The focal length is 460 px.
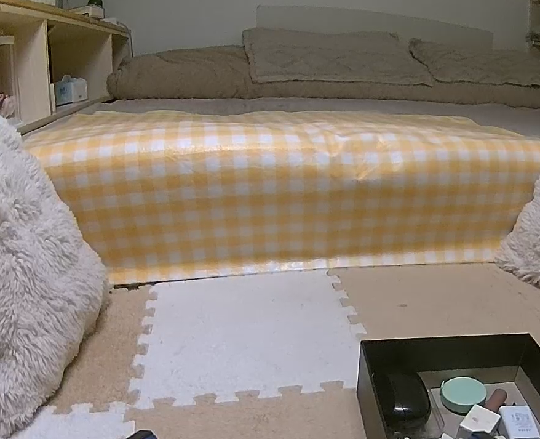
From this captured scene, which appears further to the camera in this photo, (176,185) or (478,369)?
(176,185)

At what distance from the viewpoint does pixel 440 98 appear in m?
1.764

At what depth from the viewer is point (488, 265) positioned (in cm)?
75.5

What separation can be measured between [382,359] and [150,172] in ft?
1.342

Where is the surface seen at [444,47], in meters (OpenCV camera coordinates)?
(0.779, -0.848, 1.944)

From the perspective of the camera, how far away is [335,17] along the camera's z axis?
1.982 m

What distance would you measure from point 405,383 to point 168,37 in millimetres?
1913

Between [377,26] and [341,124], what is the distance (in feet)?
4.922

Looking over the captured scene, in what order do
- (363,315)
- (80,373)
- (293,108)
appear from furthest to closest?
(293,108) → (363,315) → (80,373)

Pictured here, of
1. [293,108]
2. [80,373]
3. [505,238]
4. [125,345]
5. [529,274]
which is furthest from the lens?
[293,108]

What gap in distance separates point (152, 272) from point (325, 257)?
0.939 feet

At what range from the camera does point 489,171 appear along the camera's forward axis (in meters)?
0.697

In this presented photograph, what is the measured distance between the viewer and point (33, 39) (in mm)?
940

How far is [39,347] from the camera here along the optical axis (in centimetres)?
44.7

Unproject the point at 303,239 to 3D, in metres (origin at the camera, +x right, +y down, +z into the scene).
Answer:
(0.053, 0.031, 0.730)

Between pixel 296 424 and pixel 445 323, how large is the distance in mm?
280

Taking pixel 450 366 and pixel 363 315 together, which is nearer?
pixel 450 366

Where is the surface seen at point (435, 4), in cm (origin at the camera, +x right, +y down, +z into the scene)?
(76.2, -110.5, 198.4)

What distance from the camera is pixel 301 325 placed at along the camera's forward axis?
595 millimetres

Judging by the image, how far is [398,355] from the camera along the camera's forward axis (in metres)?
0.440

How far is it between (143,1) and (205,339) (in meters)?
1.798

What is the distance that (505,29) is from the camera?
203.8 cm

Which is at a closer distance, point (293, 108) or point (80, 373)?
point (80, 373)
